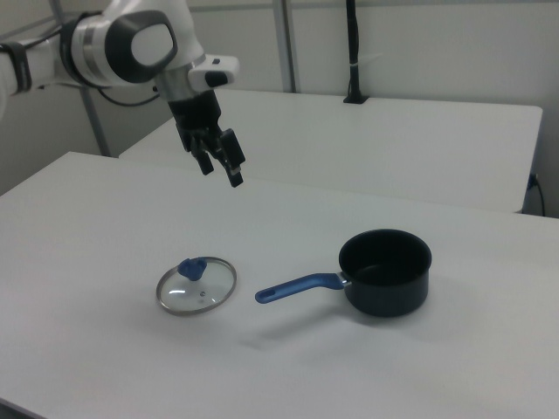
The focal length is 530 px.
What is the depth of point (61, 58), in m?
0.733
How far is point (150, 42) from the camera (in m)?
0.703
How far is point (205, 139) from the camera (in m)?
0.862
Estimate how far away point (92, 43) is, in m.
0.691
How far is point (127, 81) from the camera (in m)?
0.709
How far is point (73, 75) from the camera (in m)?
0.743
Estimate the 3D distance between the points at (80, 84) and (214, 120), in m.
0.203
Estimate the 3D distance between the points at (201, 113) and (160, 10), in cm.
16.2
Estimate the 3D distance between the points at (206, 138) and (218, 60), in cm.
12.5
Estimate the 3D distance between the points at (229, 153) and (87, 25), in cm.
26.8
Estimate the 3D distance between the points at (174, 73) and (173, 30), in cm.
6.1
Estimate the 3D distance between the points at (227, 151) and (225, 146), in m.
0.009
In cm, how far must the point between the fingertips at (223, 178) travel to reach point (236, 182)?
5.7
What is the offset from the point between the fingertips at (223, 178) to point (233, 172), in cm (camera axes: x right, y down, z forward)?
2.3, -0.7, -5.9
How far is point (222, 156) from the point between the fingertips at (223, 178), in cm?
7.5
